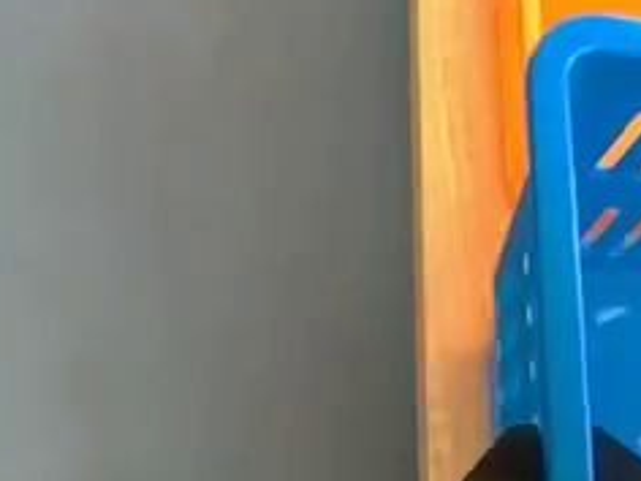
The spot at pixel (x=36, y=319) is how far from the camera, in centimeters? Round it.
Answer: 28 centimetres
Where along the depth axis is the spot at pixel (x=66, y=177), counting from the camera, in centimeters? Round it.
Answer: 29 centimetres
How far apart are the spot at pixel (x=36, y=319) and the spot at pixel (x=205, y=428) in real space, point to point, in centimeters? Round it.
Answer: 6 centimetres
